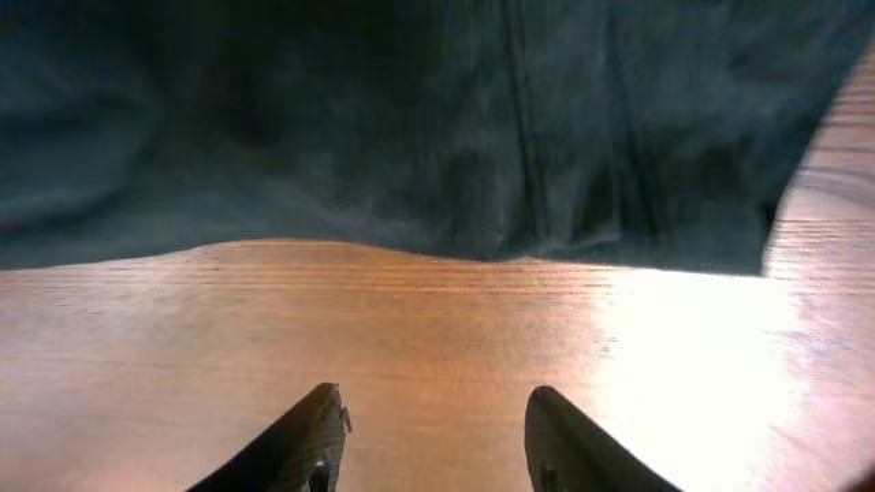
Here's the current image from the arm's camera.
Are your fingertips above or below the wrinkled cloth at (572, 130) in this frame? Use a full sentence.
The fingertips appear below the wrinkled cloth at (572, 130) in the frame.
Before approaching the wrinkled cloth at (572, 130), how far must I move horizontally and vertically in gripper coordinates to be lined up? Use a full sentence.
In gripper coordinates, pointing the fingers straight at the wrinkled cloth at (572, 130) calls for a shift of 1.5 inches right and 1.9 inches up.
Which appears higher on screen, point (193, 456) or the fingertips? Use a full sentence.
The fingertips are higher in the frame.
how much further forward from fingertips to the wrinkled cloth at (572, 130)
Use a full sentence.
The along-axis distance from the fingertips to the wrinkled cloth at (572, 130) works out to 2.1 inches.
